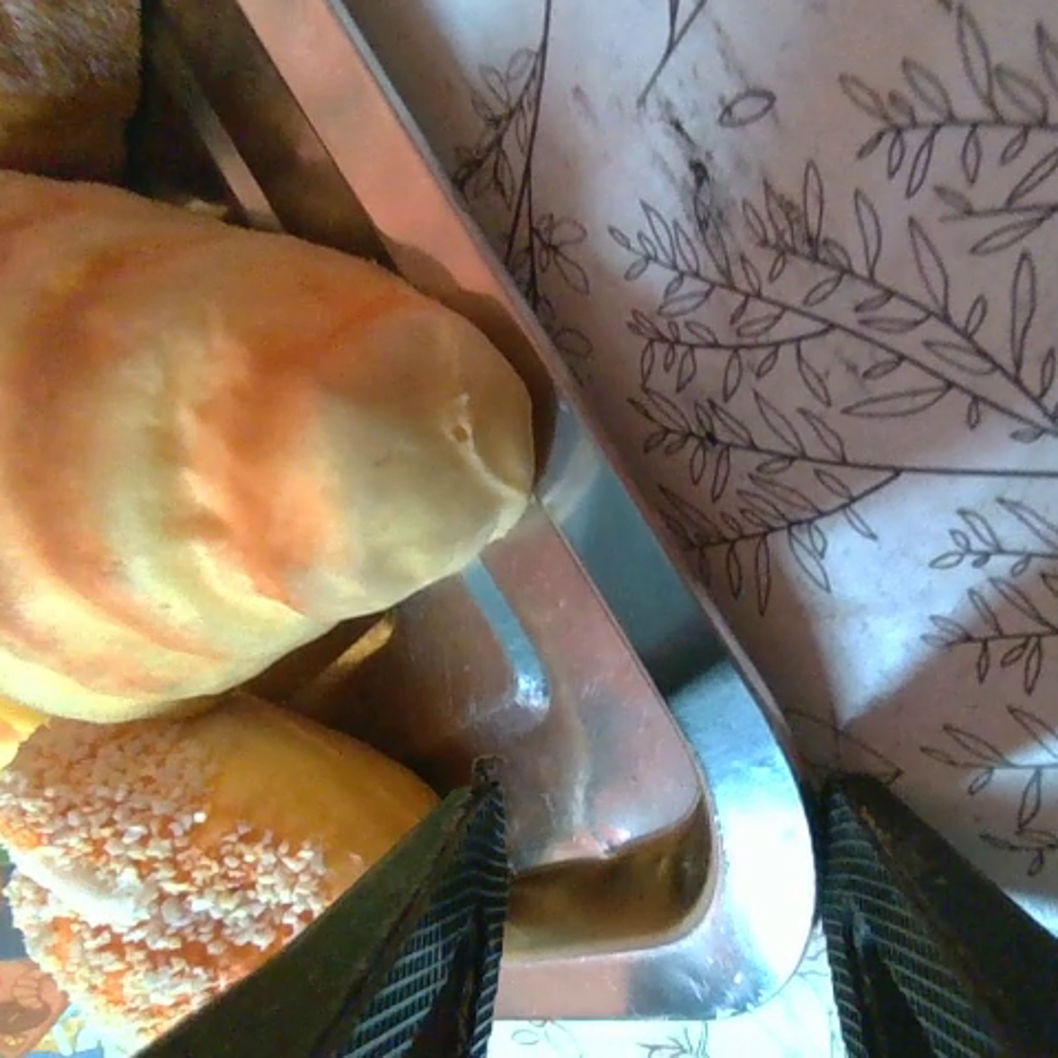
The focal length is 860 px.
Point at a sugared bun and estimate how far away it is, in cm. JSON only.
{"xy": [175, 847], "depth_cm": 12.6}
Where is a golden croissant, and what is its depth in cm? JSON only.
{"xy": [219, 441], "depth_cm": 8.3}
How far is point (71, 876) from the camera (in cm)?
13.0
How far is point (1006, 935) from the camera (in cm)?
6.4
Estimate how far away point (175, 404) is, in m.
0.083
